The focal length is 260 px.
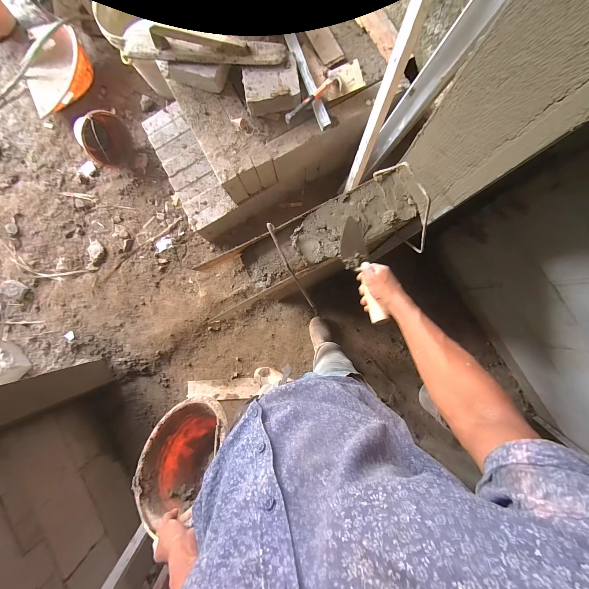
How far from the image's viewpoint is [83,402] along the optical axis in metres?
1.206

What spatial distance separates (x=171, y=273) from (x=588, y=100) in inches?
57.91

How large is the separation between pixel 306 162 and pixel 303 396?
42.67 inches

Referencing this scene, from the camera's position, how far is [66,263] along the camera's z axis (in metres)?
1.404

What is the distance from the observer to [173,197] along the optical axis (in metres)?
1.403

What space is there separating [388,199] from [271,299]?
82.2 cm

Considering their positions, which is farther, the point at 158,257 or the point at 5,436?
the point at 158,257

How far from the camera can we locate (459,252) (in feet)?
3.773

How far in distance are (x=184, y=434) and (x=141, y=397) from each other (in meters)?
0.736

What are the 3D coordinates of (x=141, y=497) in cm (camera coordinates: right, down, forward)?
(-37.8, 50.1, 63.9)

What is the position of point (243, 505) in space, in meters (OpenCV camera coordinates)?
(-0.051, 0.210, 0.258)

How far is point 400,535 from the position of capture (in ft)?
0.549

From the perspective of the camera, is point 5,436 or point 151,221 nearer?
point 5,436

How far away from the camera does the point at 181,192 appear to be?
1223mm

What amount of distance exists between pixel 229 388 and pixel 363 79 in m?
1.480

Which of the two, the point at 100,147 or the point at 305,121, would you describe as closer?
the point at 305,121

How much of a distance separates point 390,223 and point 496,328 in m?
0.938

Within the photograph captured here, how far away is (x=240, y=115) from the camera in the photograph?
100.9 centimetres

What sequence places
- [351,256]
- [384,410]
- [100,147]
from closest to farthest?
[384,410] < [351,256] < [100,147]

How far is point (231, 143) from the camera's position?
39.69 inches

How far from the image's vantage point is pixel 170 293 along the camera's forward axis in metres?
1.375

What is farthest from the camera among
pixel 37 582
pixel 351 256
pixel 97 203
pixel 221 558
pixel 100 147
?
pixel 97 203

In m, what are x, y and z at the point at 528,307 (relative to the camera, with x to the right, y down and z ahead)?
(0.891, 0.051, 0.985)
